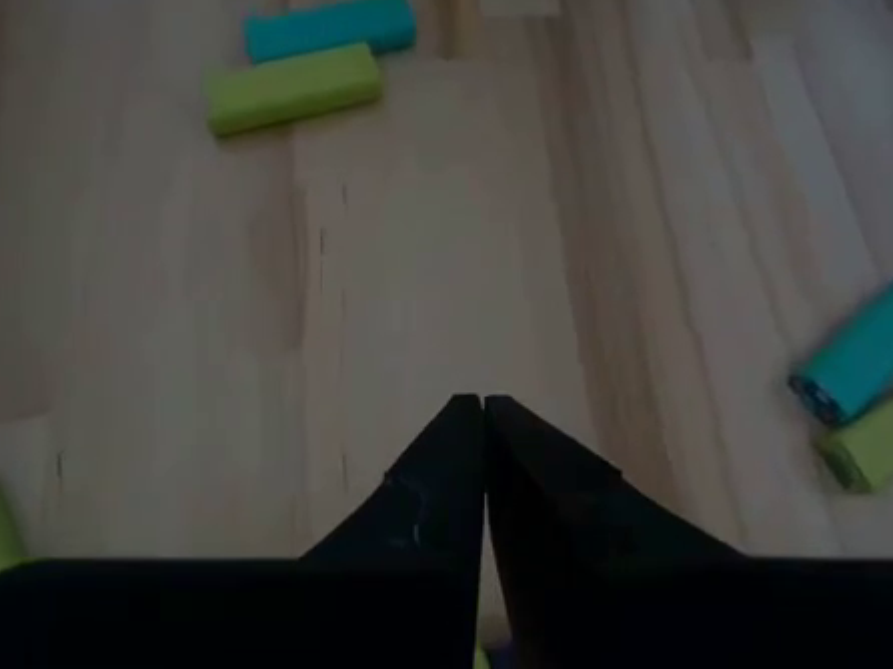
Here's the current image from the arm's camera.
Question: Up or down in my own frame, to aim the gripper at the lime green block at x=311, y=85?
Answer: Up

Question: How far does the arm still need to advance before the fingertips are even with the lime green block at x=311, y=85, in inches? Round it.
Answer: 8 inches

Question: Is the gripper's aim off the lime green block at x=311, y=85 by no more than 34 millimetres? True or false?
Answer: False

